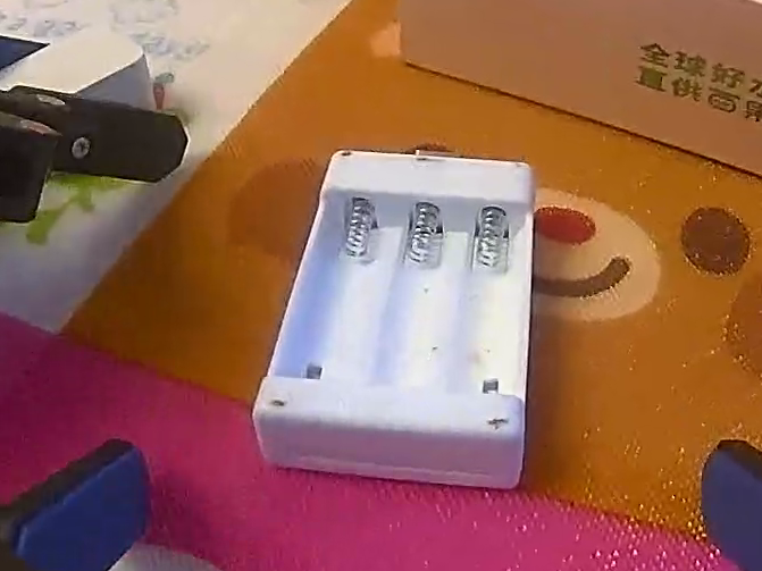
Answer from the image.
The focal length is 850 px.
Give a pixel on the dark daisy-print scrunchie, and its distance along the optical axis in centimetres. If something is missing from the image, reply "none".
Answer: none
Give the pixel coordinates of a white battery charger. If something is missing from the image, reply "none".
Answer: <404, 315>
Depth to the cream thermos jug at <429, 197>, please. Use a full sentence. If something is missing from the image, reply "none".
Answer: none
